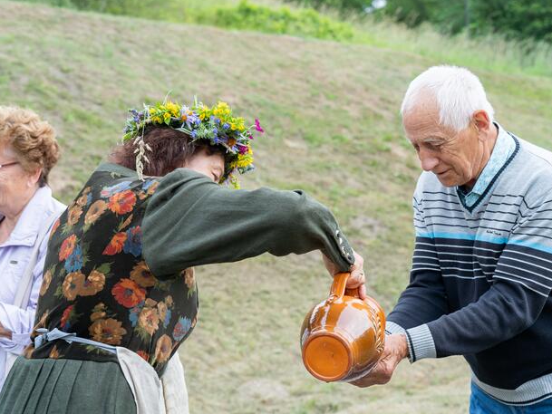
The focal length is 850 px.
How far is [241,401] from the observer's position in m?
6.65

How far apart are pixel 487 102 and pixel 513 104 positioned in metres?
14.0

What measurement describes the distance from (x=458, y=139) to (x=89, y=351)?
1399mm

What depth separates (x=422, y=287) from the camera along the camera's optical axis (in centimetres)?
329

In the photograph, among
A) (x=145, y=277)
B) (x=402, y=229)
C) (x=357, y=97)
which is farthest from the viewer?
(x=357, y=97)

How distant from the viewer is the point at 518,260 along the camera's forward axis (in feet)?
9.21

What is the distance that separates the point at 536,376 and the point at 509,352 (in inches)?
4.8

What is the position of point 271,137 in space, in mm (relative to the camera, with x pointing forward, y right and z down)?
(11556, -61, -946)

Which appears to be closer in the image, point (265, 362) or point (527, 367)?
point (527, 367)

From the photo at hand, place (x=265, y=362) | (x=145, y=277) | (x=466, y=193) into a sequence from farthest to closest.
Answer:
(x=265, y=362) > (x=466, y=193) > (x=145, y=277)

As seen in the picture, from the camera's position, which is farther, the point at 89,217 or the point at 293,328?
the point at 293,328

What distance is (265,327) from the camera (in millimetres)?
7801

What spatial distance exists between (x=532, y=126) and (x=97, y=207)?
45.0 ft

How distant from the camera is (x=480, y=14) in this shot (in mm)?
35227

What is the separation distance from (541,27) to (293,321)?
2853 centimetres

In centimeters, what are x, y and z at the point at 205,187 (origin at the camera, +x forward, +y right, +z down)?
(240, -20, -6)

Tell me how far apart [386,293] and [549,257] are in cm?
616

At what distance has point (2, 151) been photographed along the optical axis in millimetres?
3833

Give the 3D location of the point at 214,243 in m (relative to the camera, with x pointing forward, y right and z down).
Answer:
(2.32, -0.17, 0.10)

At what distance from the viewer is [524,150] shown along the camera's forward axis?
2.96 m

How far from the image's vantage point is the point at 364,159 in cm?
1186

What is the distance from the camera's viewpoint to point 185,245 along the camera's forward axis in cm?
235
